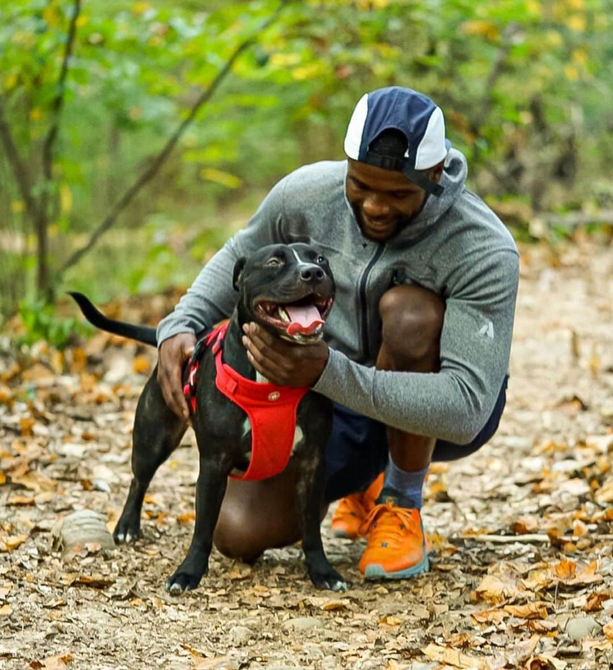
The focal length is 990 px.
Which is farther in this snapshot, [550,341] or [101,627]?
[550,341]

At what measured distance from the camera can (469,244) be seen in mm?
3361

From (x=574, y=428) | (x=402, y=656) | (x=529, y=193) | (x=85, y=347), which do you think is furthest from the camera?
(x=529, y=193)

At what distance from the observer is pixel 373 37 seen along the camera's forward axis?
7082 millimetres

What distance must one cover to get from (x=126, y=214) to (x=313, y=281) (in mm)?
6406

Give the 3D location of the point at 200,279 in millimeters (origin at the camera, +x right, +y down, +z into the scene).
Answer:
(-403, -210, 3742)

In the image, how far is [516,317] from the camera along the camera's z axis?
7562mm

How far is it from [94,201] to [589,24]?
19.7ft

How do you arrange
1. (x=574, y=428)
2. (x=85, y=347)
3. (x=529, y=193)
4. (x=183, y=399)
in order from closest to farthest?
(x=183, y=399) → (x=574, y=428) → (x=85, y=347) → (x=529, y=193)

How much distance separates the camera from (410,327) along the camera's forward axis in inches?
132

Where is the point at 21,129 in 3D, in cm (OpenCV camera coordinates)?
(-198, -143, 688)

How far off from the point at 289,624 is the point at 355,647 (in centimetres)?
27

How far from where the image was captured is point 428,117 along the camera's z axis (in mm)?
3170

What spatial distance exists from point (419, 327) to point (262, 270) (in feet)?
2.01

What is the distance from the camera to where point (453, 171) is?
3.46 metres

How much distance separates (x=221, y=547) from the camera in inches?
143

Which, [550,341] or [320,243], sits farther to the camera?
[550,341]

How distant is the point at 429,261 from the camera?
3.43 metres

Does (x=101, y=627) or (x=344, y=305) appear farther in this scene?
(x=344, y=305)

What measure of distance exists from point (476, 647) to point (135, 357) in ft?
13.2

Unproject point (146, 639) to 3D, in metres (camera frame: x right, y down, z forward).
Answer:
(-0.46, 0.87, 2.84)

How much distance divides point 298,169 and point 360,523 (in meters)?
1.48

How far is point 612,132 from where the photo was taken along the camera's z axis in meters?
12.3
